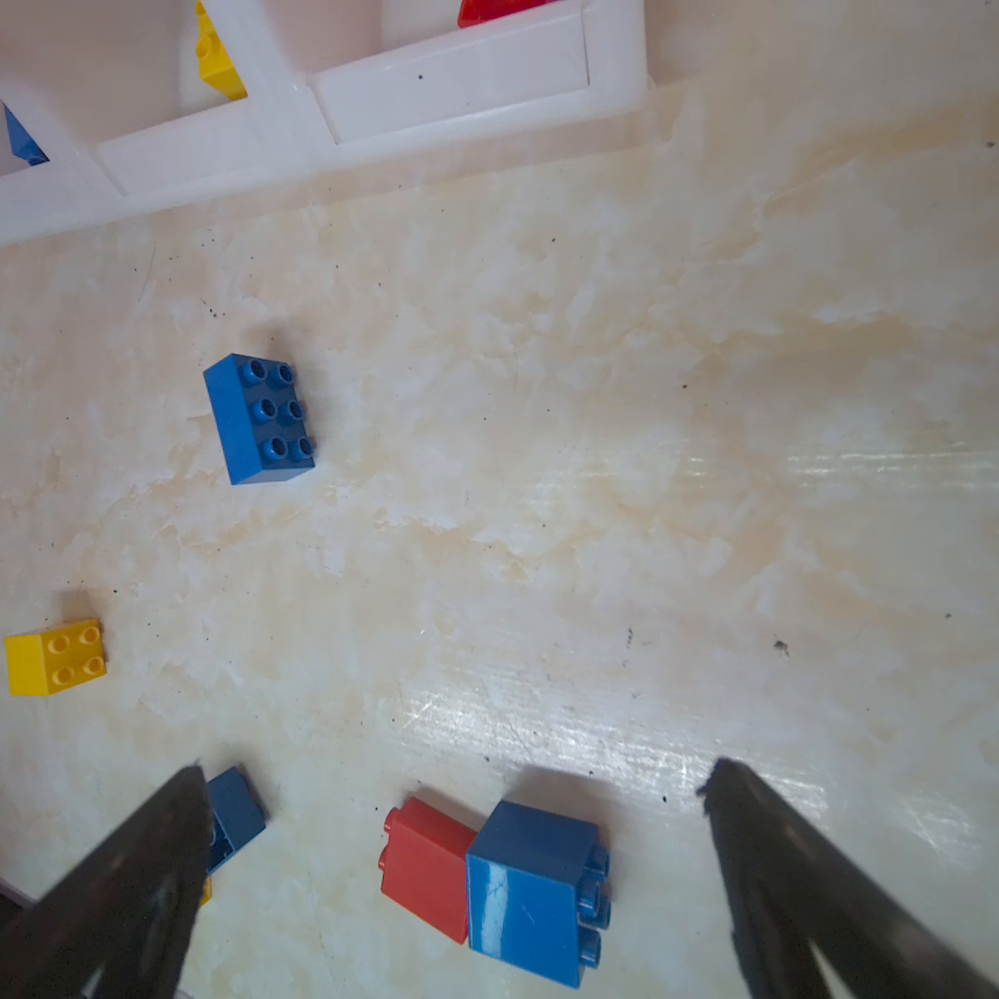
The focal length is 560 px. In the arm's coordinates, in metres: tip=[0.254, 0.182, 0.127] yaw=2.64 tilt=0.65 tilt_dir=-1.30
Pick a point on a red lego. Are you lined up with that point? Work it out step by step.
Red lego: at (426, 851)
Going straight down, the gripper lands at: (604, 623)
Error right in the image ≈ -0.065 m
Error up in the image ≈ -0.088 m
Image right, in the arm's axes = (cos(yaw), sin(yaw)) = (cos(2.64), sin(2.64)) = (-0.877, 0.481)
Image up, in the arm's axes = (-sin(yaw), cos(yaw)) = (-0.481, -0.877)
Move = error right · image right + error up · image up = -0.065 · (-0.877, 0.481) + (-0.088) · (-0.481, -0.877) = (0.099, 0.046) m
Target = tip + move = (0.254, 0.182) + (0.099, 0.046) = (0.353, 0.228) m
Distance to move = √(0.099² + 0.046²) = 0.109 m
Lined up (within 0.02 m)? 0.109 ≥ 0.02, so no
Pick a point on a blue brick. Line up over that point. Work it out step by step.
Blue brick: at (237, 817)
Going straight down, the gripper lands at: (604, 623)
Error right in the image ≈ -0.168 m
Error up in the image ≈ -0.103 m
Image right, in the arm's axes = (cos(yaw), sin(yaw)) = (cos(2.64), sin(2.64)) = (-0.877, 0.481)
Image up, in the arm's axes = (-sin(yaw), cos(yaw)) = (-0.481, -0.877)
Move = error right · image right + error up · image up = -0.168 · (-0.877, 0.481) + (-0.103) · (-0.481, -0.877) = (0.197, 0.010) m
Target = tip + move = (0.254, 0.182) + (0.197, 0.010) = (0.451, 0.192) m
Distance to move = √(0.197² + 0.010²) = 0.197 m
Lined up before moving (within 0.02 m)? 0.197 ≥ 0.02, so no
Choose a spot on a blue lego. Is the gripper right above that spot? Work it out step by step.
Blue lego: at (260, 414)
Going straight down, the gripper lands at: (604, 623)
Error right in the image ≈ -0.133 m
Error up in the image ≈ 0.072 m
Image right, in the arm's axes = (cos(yaw), sin(yaw)) = (cos(2.64), sin(2.64)) = (-0.877, 0.481)
Image up, in the arm's axes = (-sin(yaw), cos(yaw)) = (-0.481, -0.877)
Move = error right · image right + error up · image up = -0.133 · (-0.877, 0.481) + 0.072 · (-0.481, -0.877) = (0.082, -0.127) m
Target = tip + move = (0.254, 0.182) + (0.082, -0.127) = (0.336, 0.055) m
Distance to move = √(0.082² + (-0.127)²) = 0.151 m
Lined up (within 0.02 m)? 0.151 ≥ 0.02, so no
